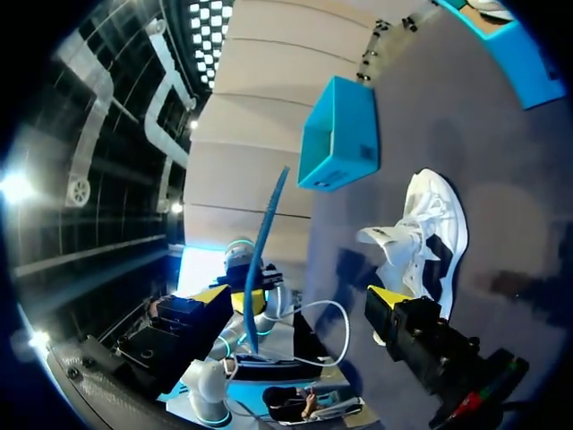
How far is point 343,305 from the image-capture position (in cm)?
55.8

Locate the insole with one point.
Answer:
(263,238)

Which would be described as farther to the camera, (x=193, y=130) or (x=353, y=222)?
(x=193, y=130)

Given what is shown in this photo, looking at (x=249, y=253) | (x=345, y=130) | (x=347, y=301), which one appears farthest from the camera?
(x=347, y=301)

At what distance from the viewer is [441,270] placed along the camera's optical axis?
203 mm

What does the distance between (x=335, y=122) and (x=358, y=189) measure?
0.735 feet

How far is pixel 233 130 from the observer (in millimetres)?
1734

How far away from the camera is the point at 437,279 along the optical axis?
20.1cm

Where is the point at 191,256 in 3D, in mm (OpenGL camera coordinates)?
(-1134, -379, -1722)

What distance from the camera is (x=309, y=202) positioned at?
2025 millimetres

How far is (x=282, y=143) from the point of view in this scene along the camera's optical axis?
5.999ft

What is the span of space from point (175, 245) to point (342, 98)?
6515mm

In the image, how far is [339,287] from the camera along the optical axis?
1.982 feet

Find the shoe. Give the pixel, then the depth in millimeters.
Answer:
(421, 233), 217 millimeters

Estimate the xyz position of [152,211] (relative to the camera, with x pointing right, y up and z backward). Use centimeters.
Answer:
(-439.5, 25.8, -440.4)

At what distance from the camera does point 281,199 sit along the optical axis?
195.8 centimetres

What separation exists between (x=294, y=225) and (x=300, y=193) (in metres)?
0.35

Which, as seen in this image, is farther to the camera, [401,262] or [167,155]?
[167,155]

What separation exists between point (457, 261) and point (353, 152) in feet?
1.13
